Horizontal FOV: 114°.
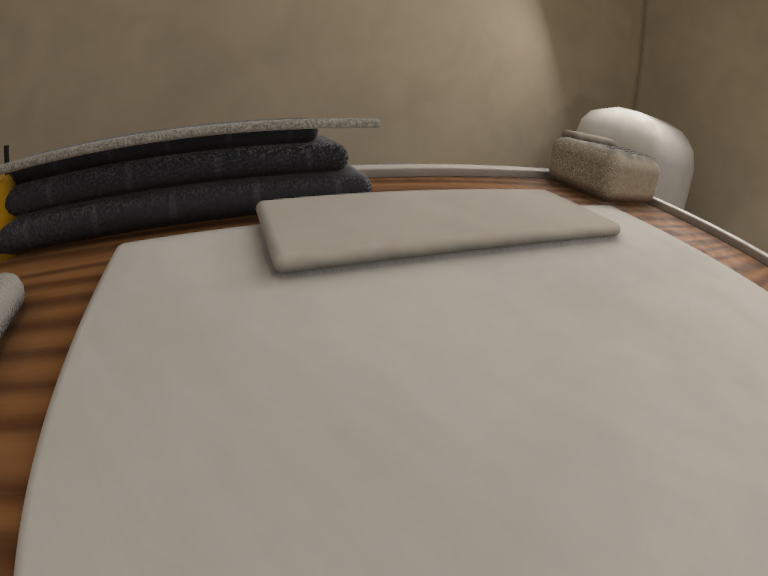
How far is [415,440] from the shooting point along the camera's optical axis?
208 millimetres

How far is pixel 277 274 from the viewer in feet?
1.210

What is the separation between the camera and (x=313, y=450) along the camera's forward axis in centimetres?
19.6

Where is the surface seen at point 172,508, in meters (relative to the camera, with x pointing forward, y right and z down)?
(0.151, -0.105, 0.110)

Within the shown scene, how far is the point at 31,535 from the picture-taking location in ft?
0.360

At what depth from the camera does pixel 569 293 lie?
373mm

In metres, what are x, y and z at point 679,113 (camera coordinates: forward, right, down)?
(2.047, 2.155, -1.273)

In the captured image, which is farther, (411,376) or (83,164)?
(83,164)

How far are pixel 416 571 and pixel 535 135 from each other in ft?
8.254

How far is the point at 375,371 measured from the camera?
0.258m

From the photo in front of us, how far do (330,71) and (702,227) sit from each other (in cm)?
160.6

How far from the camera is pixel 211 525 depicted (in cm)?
14.8

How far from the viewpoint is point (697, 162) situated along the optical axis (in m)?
2.017

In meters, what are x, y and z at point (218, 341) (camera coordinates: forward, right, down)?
(0.271, -0.124, 0.040)

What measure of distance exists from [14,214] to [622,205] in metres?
1.343

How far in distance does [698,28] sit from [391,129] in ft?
7.973

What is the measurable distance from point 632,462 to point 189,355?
12.08 inches

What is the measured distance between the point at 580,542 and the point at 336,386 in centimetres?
17.2

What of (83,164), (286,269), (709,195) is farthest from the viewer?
(709,195)

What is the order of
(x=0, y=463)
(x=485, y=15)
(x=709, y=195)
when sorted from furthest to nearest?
(x=709, y=195) → (x=485, y=15) → (x=0, y=463)

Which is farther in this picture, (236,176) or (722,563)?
(236,176)

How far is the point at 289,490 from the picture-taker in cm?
17.2

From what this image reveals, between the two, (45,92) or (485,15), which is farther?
(485,15)
